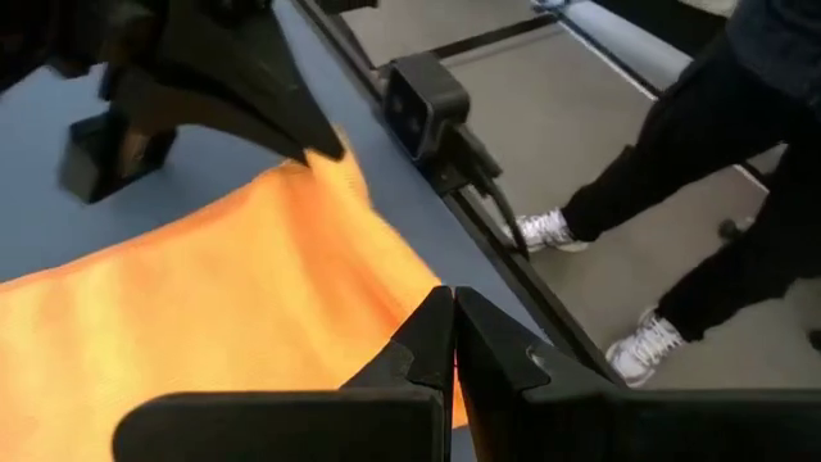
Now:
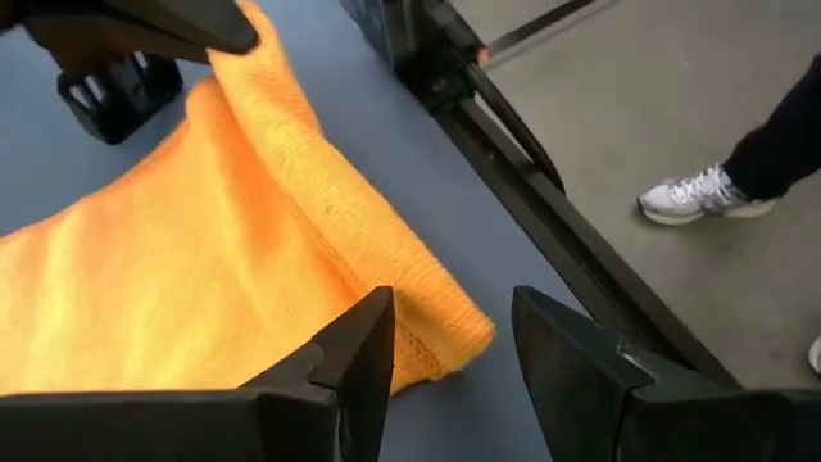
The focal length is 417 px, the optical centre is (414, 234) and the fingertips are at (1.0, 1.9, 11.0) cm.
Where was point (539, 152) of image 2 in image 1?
[521, 239]
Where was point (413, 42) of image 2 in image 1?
[437, 147]
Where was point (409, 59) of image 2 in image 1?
[431, 157]
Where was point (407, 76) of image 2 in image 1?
[424, 167]
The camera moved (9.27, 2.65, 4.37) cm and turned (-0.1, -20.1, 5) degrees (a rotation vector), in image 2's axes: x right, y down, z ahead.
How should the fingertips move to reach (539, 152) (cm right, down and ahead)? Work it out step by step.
Same point in image 1: (521, 239)
Lens distortion: small
Corrected for the turn = (521, 239) rotated by (0.1, 20.1, -5) degrees = (700, 221)
Parallax in x = 700 - 539 = 161 px
Pixels from centre = 700 - 414 = 286 px
Depth = (focal length * move right - pixels from centre * move ahead) / parallax = (417 * 9.27 - 286 * 4.37) / 161 = (3865.59 - 1249.82) / 161 = 2615.77 / 161 = 16.2 cm
Right of the camera = (x - centre x) * depth / focal length = (539 - 414) * 16.2 / 417 = 4.9 cm
Down from the camera = (y - centre y) * depth / focal length = (152 - 234) * 16.2 / 417 = -3.2 cm
From the fingertips = (right, down, depth) - fingertips = (4.9, -3.2, 16.2) - (1.0, 1.9, 11.0) = (3.9, -5.1, 5.2) cm
Between the fingers? no
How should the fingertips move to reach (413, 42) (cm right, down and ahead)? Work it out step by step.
Same point in image 1: (437, 147)
Lens distortion: small
Corrected for the turn = (437, 147) rotated by (0.1, 20.1, -5) degrees = (584, 130)
Parallax in x = 584 - 413 = 171 px
Pixels from centre = 584 - 414 = 170 px
Depth = (focal length * move right - pixels from centre * move ahead) / parallax = (417 * 9.27 - 170 * 4.37) / 171 = (3865.59 - 742.9) / 171 = 3122.69 / 171 = 18.3 cm
Right of the camera = (x - centre x) * depth / focal length = (413 - 414) * 18.3 / 417 = 0.0 cm
Down from the camera = (y - centre y) * depth / focal length = (42 - 234) * 18.3 / 417 = -8.4 cm
From the fingertips = (right, down, depth) - fingertips = (0.0, -8.4, 18.3) - (1.0, 1.9, 11.0) = (-1.0, -10.3, 7.3) cm
Between the fingers? no
